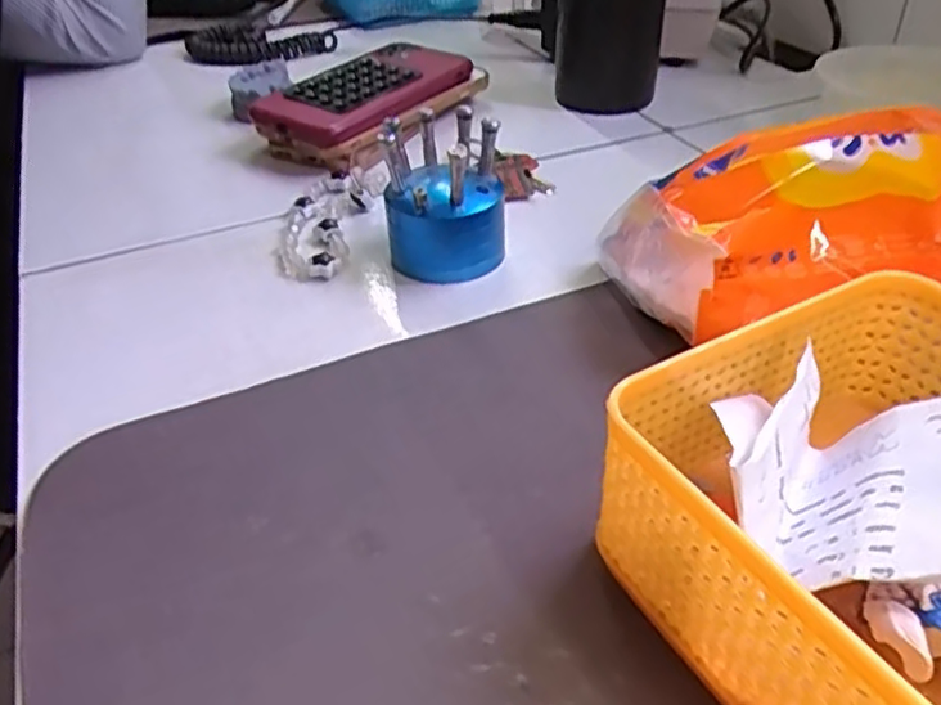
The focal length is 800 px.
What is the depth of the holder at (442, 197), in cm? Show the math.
Edges: (461, 107), (461, 283)
Real size ≈ 8.6 cm
Size in the image = 283 - 107 = 176 px
Depth = focal length · real size / size in the image = 800 · 8.6 / 176 = 39.1 cm
